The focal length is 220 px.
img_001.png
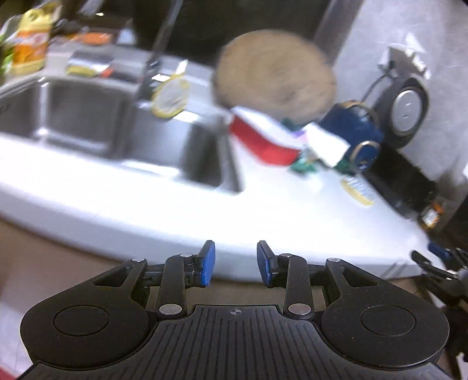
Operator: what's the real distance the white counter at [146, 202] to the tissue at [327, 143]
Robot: I get 53.7 cm.
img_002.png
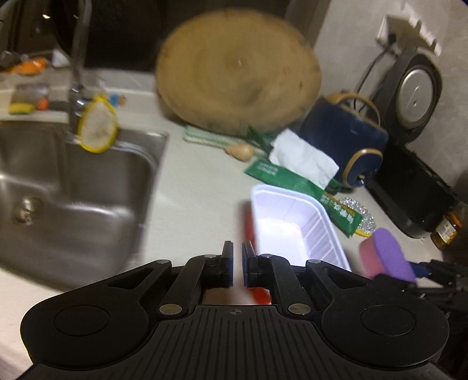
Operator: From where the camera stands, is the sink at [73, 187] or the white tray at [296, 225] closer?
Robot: The white tray is closer to the camera.
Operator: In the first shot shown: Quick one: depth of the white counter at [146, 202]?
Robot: 23.6 cm from the camera.
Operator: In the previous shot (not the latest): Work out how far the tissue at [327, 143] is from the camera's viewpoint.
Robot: 59.0 cm or so.
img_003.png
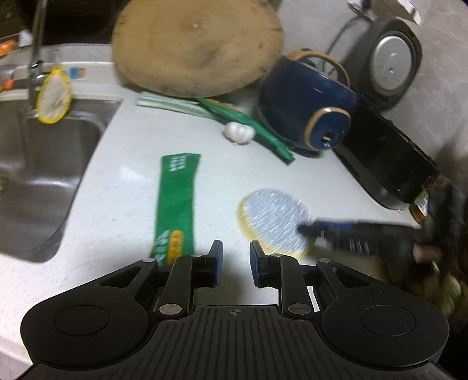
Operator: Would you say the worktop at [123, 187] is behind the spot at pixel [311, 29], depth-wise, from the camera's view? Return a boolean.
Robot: false
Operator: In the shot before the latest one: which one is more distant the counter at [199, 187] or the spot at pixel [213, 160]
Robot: That would be the spot at pixel [213, 160].
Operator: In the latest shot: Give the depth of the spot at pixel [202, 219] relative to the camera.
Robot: 25.5 cm.
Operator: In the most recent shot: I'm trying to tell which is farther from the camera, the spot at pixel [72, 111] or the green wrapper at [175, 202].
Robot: I think the spot at pixel [72, 111].
